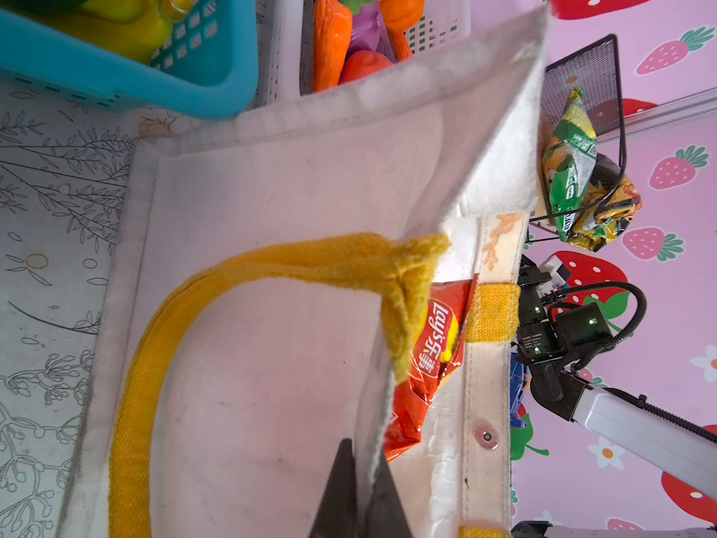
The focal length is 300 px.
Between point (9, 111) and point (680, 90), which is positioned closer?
point (9, 111)

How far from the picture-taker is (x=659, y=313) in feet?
2.019

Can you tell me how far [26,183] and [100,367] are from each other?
10.8 centimetres

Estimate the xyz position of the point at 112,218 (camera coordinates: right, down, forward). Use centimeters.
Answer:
(-16.1, -3.1, 19.9)

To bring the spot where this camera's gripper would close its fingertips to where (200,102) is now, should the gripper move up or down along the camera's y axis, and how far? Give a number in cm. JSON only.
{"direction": "up", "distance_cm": 12.7}

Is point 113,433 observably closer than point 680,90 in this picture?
Yes

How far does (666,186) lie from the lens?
25.36 inches

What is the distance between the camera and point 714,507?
52.5 centimetres

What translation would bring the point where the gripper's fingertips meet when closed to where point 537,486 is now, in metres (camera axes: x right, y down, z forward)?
(0.439, 0.442, 0.617)

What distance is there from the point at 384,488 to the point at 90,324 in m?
0.210

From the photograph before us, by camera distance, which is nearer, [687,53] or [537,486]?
[687,53]

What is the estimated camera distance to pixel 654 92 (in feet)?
2.035

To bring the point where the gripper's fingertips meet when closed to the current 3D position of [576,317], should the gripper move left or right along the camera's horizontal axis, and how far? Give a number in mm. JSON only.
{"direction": "right", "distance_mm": 332}

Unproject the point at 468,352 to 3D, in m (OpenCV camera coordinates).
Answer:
(0.088, 0.063, 0.236)

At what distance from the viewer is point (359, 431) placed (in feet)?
0.256

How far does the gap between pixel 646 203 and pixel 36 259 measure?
3.148 feet

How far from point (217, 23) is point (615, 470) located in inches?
36.79

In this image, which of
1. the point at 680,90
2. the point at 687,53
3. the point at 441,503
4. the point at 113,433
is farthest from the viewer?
the point at 680,90

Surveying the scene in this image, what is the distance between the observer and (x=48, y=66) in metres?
0.108

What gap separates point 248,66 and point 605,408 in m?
0.540

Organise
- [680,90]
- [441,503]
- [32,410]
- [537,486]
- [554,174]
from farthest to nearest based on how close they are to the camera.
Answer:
[537,486], [680,90], [554,174], [441,503], [32,410]

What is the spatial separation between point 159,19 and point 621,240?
0.870m

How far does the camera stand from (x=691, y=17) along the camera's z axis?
0.481 meters

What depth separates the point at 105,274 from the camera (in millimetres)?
195

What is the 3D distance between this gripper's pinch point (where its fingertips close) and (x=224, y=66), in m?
0.179

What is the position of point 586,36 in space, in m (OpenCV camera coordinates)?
(0.381, -0.362, 0.515)

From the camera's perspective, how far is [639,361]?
62.3 centimetres
